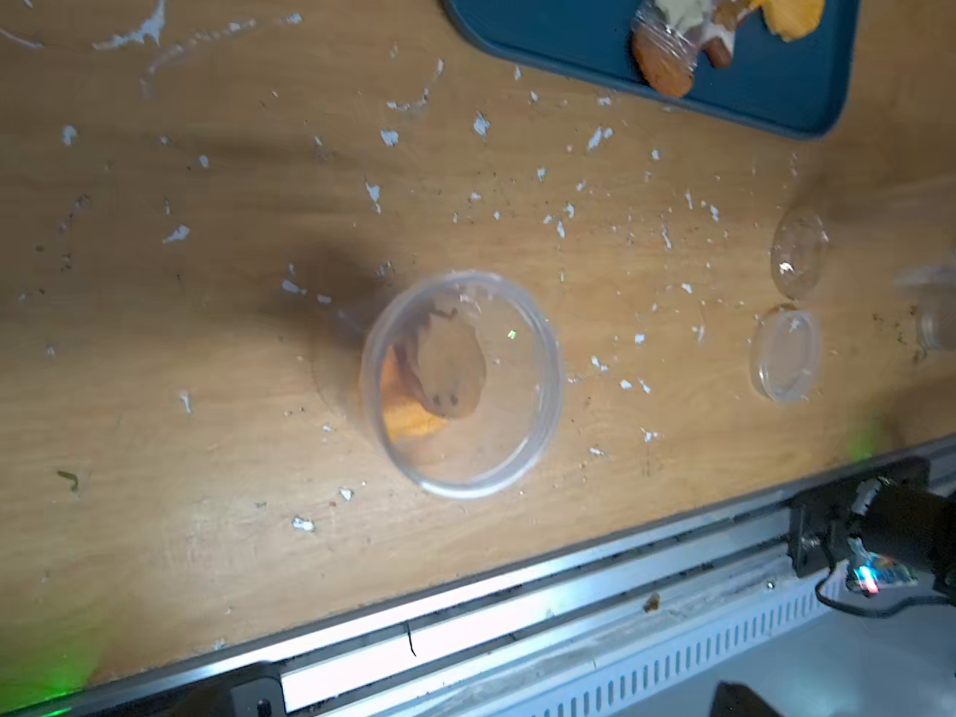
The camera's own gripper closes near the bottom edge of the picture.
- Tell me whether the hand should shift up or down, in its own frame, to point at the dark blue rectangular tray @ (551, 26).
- Shift up.
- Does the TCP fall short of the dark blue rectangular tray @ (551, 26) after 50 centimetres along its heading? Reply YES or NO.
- NO
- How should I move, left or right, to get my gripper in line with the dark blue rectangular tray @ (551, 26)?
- Hmm, right.
